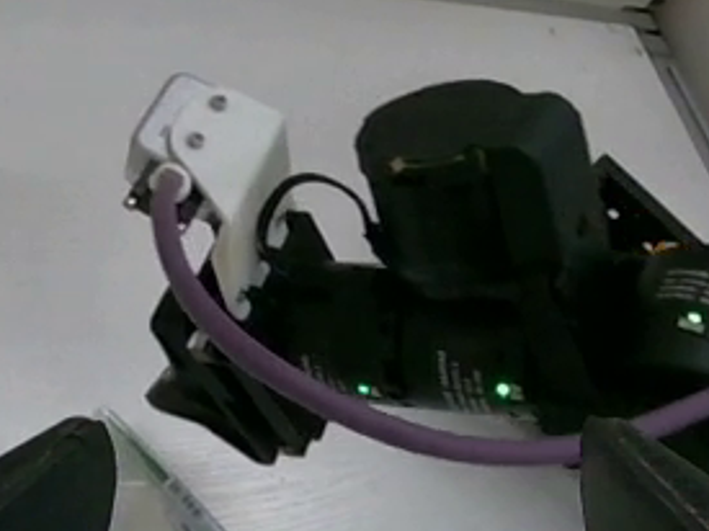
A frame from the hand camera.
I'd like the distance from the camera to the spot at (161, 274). about 59.0cm
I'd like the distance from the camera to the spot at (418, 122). about 32.3cm
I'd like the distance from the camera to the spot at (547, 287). about 31.6cm
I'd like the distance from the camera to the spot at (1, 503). about 10.6cm
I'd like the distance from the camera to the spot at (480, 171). about 30.5cm
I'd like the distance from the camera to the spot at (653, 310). about 32.1cm
